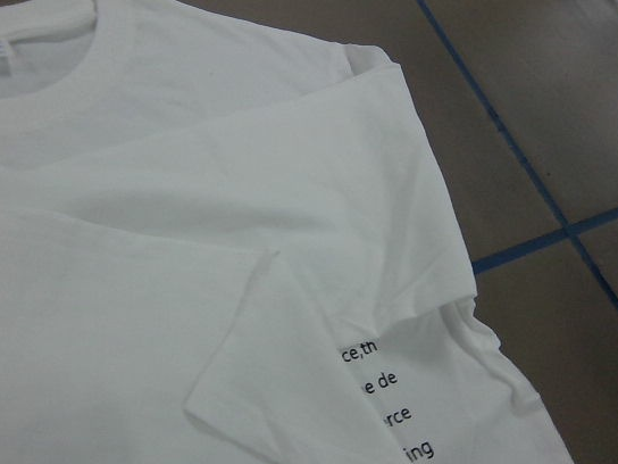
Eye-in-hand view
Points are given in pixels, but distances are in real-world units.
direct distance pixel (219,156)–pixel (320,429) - 0.189 m
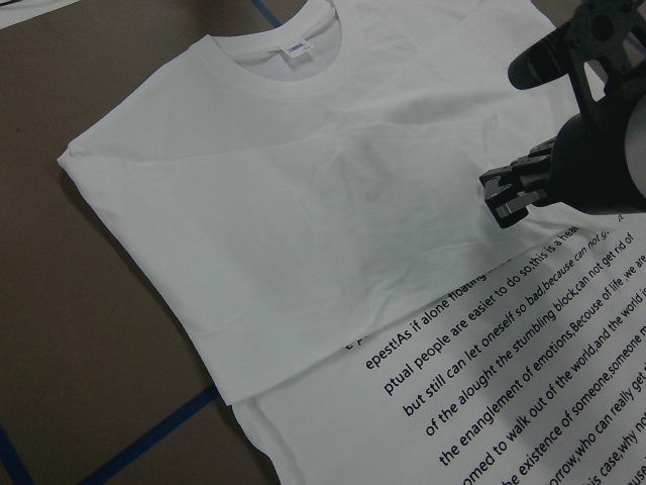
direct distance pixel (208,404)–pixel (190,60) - 0.330 m
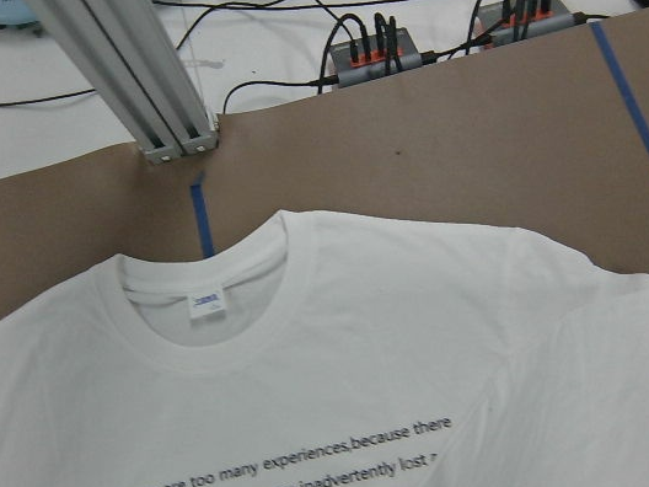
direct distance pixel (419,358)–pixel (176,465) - 0.209 m
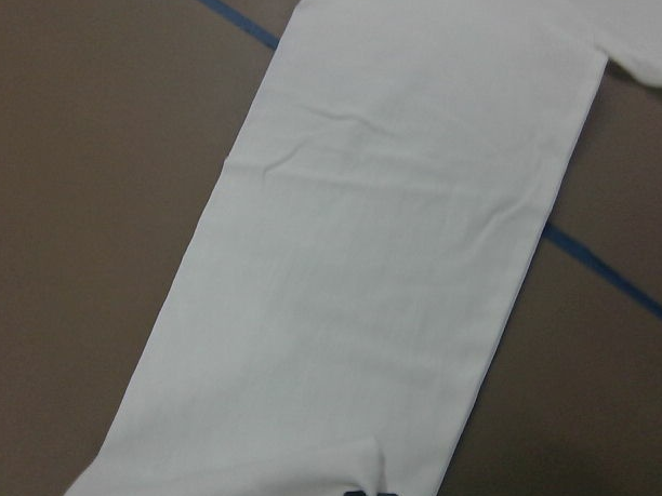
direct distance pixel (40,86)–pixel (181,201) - 0.151 m
